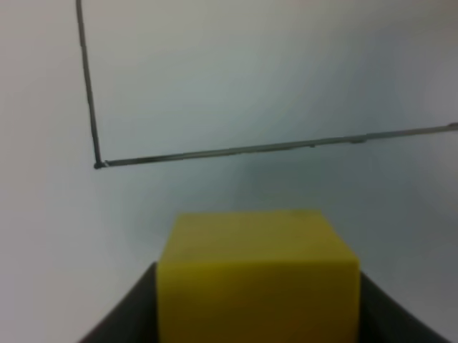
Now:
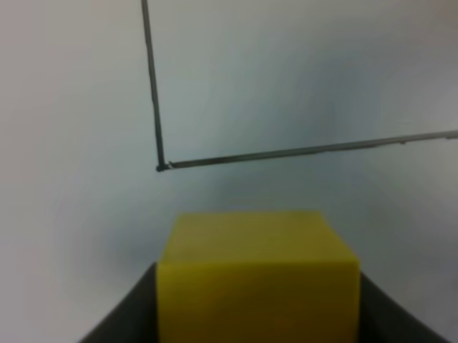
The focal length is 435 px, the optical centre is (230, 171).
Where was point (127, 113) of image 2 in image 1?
[65, 113]
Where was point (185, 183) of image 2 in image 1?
[120, 179]
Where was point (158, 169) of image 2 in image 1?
[95, 167]
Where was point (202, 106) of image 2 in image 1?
[135, 106]
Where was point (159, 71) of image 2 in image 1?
[93, 71]
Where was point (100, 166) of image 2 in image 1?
[42, 164]
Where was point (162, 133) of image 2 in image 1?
[97, 132]
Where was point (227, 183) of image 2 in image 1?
[159, 179]
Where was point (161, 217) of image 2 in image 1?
[99, 212]
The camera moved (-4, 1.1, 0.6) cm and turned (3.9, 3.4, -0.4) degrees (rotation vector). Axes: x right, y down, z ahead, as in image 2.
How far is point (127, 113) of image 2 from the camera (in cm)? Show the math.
Same point in image 1: (65, 113)
Lens distortion: small
Without the rotation = (65, 113) rotated by (-3.9, -3.4, 0.4) degrees = (36, 141)
Shift in x = 36 - 127 = -91 px
Pixels from centre = 36 - 230 = -194 px
Depth = (focal length * move right - pixels from centre * move ahead) / shift = (435 * (-4) - (-194) * 0.6) / (-91) = (-1740 - (-116.4)) / (-91) = -1623.6 / (-91) = 17.8 cm
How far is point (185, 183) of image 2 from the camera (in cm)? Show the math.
Same point in image 1: (120, 179)
Lens distortion: small
Without the rotation = (120, 179) rotated by (-3.9, -3.4, 0.4) degrees = (91, 208)
Shift in x = 91 - 185 = -94 px
Pixels from centre = 91 - 230 = -139 px
Depth = (focal length * move right - pixels from centre * move ahead) / shift = (435 * (-4) - (-139) * 0.6) / (-94) = (-1740 - (-83.4)) / (-94) = -1656.6 / (-94) = 17.6 cm
